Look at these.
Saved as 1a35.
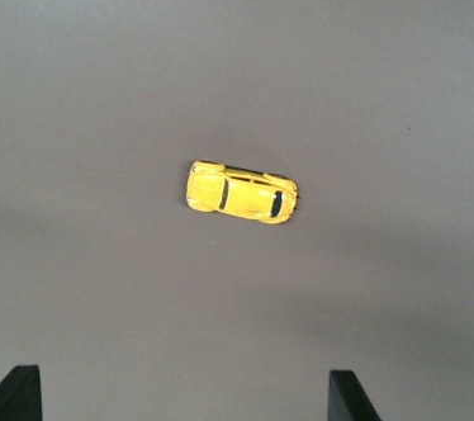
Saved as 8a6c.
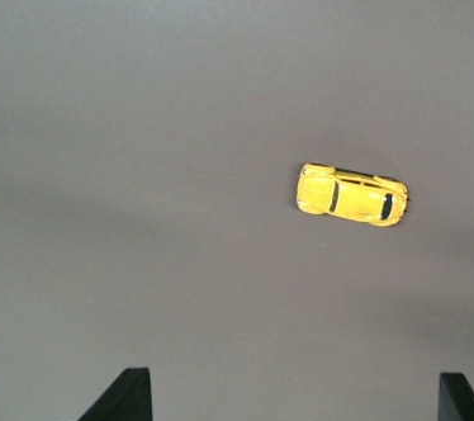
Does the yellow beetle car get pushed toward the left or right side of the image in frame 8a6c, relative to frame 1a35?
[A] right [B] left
[A]
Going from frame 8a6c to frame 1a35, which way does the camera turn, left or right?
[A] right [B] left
[A]
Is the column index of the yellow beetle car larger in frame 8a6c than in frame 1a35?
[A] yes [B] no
[A]
